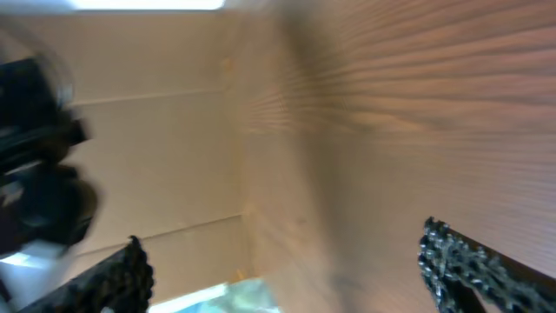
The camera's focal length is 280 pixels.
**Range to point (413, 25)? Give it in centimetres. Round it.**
21 cm

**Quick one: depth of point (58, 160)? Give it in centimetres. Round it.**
27 cm

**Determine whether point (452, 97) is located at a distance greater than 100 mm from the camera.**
yes

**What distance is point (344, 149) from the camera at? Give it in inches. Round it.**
12 in

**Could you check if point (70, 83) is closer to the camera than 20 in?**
no

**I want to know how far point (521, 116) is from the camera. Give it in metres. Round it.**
0.15 m

